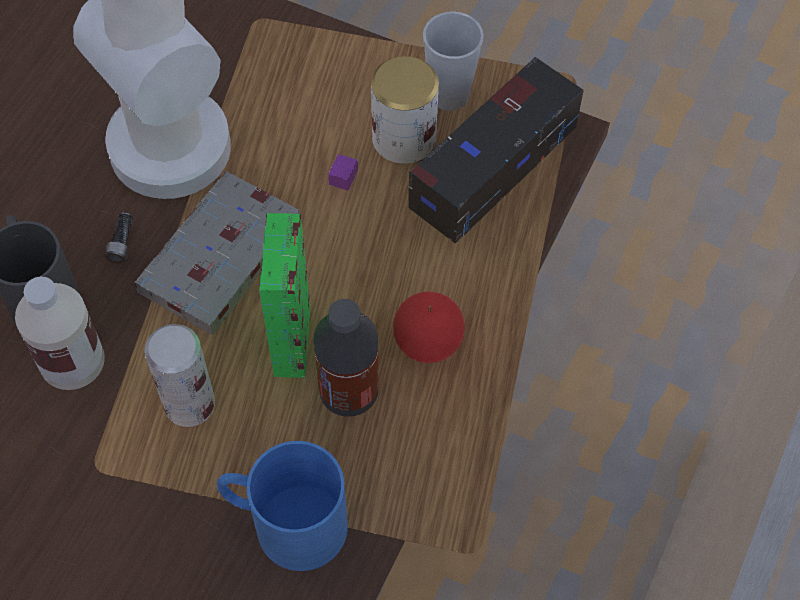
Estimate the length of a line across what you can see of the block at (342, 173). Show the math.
Actual size ≈ 3.5 cm
Opposite edges: (338, 187), (347, 157)
Apparent size = sqrt((347 - 338)^2 + (187 - 157)^2) = 31 px
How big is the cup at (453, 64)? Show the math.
Actual size ≈ 11.6 cm
Opposite edges: (453, 12), (453, 110)
Apparent size = 110 - 12 = 98 px
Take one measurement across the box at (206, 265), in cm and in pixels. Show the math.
Actual size ≈ 17.4 cm
Opposite edges: (171, 311), (264, 191)
Apparent size = sqrt((264 - 171)^2 + (311 - 191)^2) = 152 px
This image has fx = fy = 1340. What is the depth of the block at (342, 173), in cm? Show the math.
Depth = focal length * actual size / apparent size = 1340 * 3.5 / 31 = 151.3 cm
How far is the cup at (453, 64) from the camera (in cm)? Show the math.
Depth = focal length * actual size / apparent size = 1340 * 11.6 / 98 = 158.6 cm
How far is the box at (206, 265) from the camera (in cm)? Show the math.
Depth = focal length * actual size / apparent size = 1340 * 17.4 / 152 = 153.4 cm
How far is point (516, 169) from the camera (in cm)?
149.8
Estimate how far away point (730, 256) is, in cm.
228.0
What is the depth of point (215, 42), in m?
1.631
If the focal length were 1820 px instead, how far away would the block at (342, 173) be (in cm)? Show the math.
Depth = focal length * actual size / apparent size = 1820 * 3.5 / 31 = 205.5 cm
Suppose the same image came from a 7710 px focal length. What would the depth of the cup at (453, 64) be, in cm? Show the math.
Depth = focal length * actual size / apparent size = 7710 * 11.6 / 98 = 912.6 cm
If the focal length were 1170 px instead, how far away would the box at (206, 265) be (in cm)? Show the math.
Depth = focal length * actual size / apparent size = 1170 * 17.4 / 152 = 133.9 cm
